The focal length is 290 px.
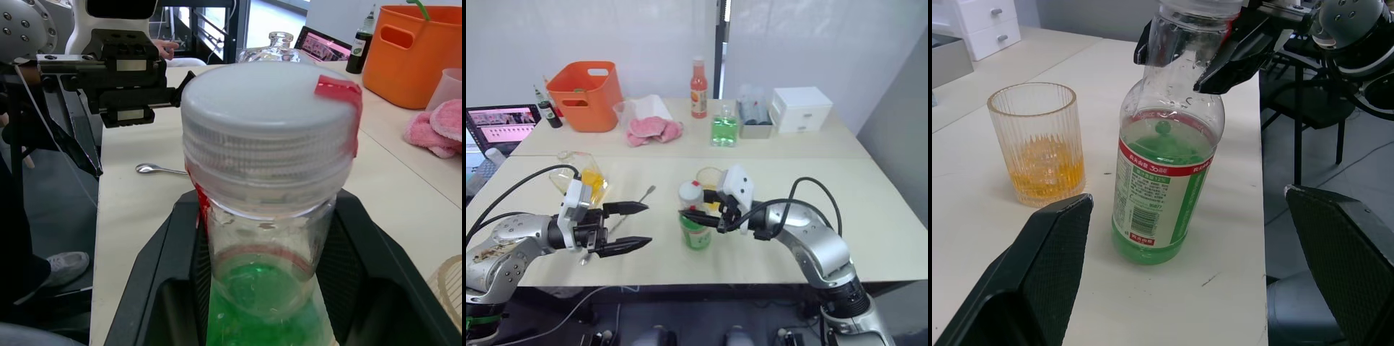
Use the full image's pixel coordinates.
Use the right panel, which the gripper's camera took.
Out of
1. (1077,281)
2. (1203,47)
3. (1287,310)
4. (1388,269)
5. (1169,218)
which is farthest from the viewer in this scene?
(1287,310)

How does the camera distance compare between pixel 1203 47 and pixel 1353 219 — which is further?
pixel 1203 47

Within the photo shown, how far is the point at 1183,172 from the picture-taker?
6.59 inches

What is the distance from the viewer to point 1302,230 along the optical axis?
0.089 metres

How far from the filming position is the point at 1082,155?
0.269 m

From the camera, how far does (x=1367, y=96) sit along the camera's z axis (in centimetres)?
28.5

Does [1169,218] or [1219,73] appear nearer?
[1219,73]

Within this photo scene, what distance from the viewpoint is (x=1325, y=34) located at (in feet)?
0.864

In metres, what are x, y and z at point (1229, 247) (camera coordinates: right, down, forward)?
(0.058, 0.064, 0.241)

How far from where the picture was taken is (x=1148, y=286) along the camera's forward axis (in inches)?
8.14

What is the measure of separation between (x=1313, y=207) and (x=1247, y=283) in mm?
153

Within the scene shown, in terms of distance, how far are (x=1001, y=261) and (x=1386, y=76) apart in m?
0.334

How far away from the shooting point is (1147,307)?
0.639 feet

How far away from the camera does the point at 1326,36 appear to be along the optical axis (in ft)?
0.869

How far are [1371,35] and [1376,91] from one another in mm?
56

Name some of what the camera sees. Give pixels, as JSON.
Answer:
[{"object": "clear ribbed tumbler", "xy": [1037, 144]}]

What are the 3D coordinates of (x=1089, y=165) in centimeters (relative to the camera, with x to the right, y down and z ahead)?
(-7.9, -0.6, 31.4)

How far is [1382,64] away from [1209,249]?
23.0 centimetres
